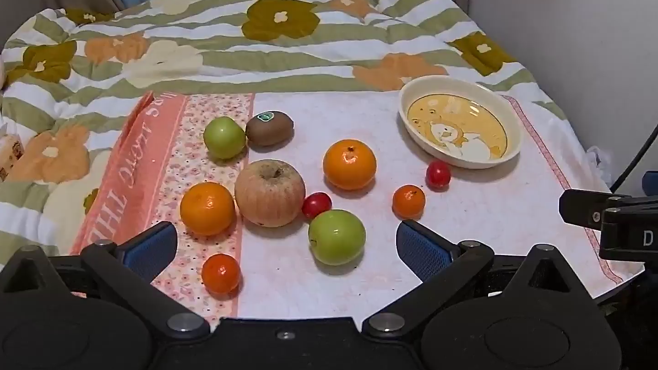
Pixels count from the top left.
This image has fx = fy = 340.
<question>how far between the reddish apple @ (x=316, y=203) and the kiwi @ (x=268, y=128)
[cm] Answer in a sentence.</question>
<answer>Measured point to point, the reddish apple @ (x=316, y=203) and the kiwi @ (x=268, y=128) are 12.5 cm apart.</answer>
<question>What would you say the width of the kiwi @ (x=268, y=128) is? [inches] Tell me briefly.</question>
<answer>The width of the kiwi @ (x=268, y=128) is 1.7 in.</answer>
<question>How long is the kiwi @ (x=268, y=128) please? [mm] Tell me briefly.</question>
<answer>Physically, the kiwi @ (x=268, y=128) is about 62 mm in length.</answer>
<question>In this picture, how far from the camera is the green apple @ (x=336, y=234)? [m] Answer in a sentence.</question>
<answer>The camera sees the green apple @ (x=336, y=234) at a depth of 0.303 m.</answer>
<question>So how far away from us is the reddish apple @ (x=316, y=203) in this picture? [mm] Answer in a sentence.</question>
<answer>The z-distance from the camera to the reddish apple @ (x=316, y=203) is 354 mm.</answer>
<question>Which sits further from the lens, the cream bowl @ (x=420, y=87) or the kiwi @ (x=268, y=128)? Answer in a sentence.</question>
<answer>Between the kiwi @ (x=268, y=128) and the cream bowl @ (x=420, y=87), the more distant from the lens is the cream bowl.</answer>
